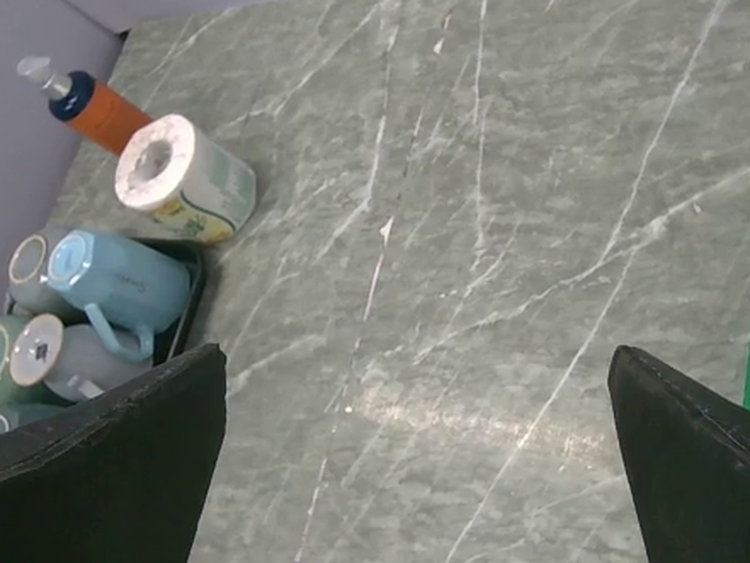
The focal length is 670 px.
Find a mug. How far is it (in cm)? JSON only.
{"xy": [125, 283], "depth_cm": 61.3}
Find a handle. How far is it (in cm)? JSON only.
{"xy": [135, 354], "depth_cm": 63.6}
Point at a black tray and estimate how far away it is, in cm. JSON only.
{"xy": [169, 342], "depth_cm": 66.0}
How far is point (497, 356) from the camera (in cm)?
51.3
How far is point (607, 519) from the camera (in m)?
0.44
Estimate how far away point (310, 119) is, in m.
0.69
